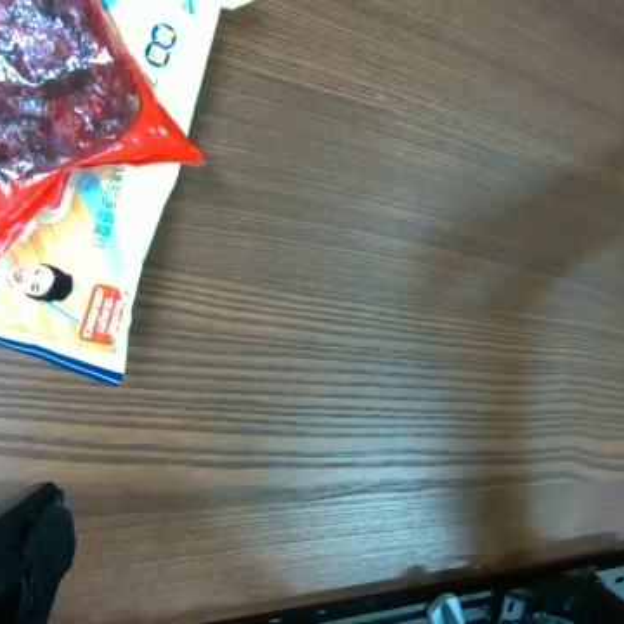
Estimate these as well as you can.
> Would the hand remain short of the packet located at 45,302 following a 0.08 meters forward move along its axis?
Yes.
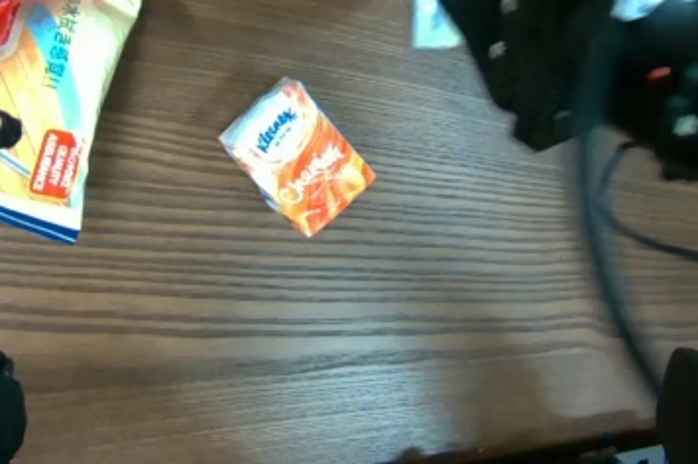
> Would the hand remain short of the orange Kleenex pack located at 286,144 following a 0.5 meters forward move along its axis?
No.
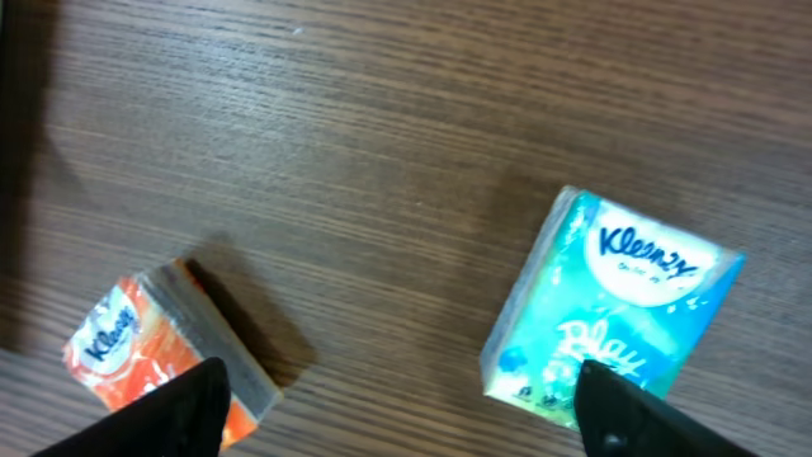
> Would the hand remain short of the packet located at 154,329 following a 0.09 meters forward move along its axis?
No.
